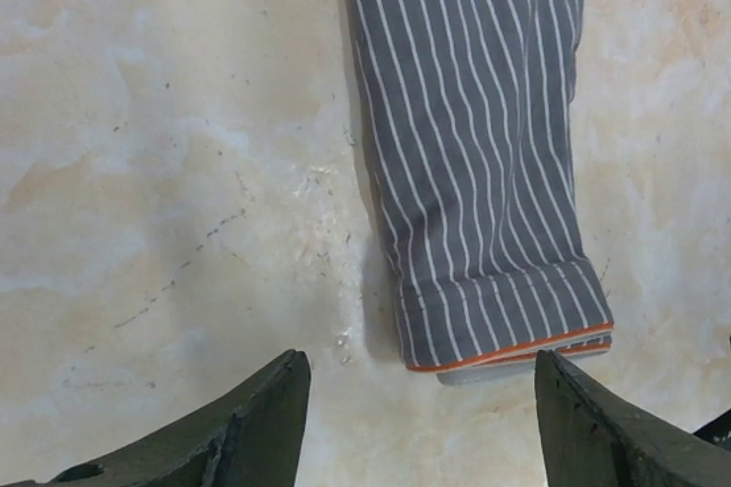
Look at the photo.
(1) Fingertips: closer than 3 in to the striped cloth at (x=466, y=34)? Write 1 for yes and 0 for no.
Solution: 0
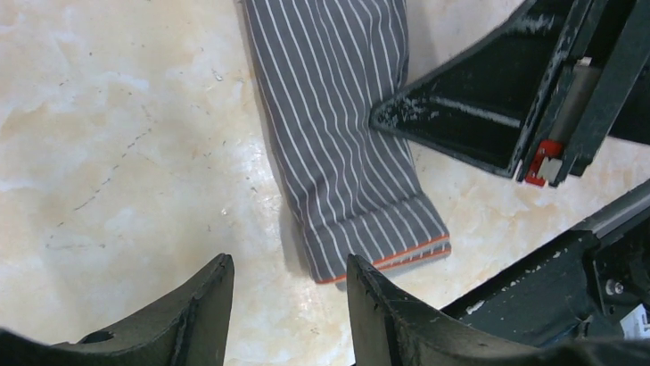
(2) Fingertips: closer than 8.8 in to the striped cloth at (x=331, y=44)? Write 1 for yes and 0 for no.
Solution: 1
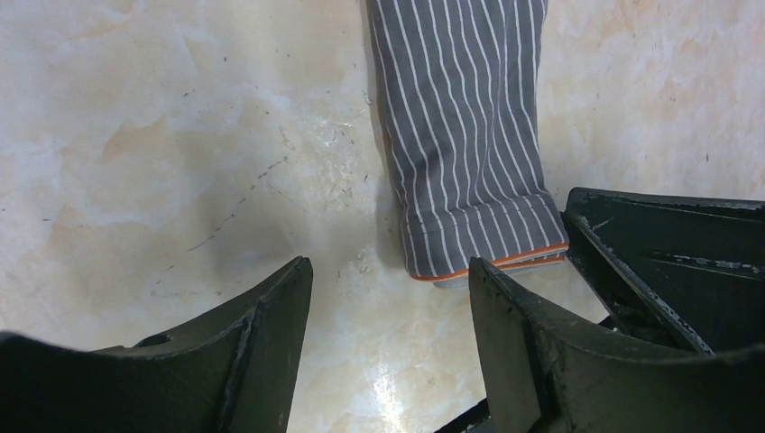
(3) Fingertips: closer than 2 in to the striped cloth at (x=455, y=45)? Write 1 for yes and 0 for no.
Solution: 0
